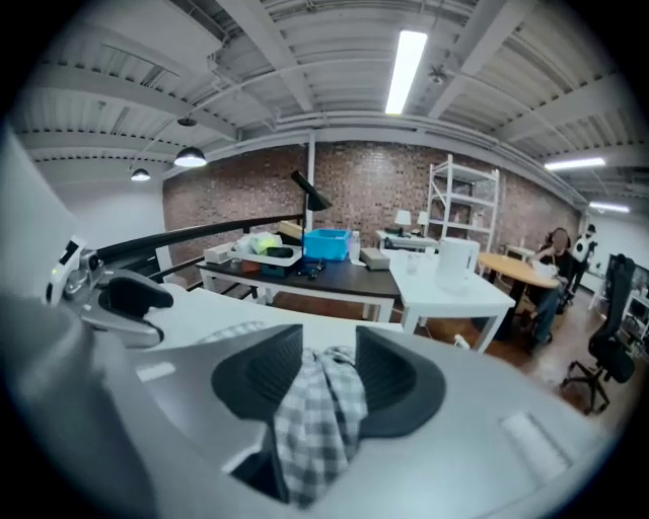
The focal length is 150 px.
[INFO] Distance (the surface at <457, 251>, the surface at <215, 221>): 15 feet
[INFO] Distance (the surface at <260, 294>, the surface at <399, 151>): 10 feet
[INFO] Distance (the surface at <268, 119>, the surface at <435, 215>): 12 feet
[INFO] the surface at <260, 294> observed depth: 6 feet
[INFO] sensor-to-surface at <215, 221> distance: 11 feet
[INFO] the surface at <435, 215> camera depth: 8 feet
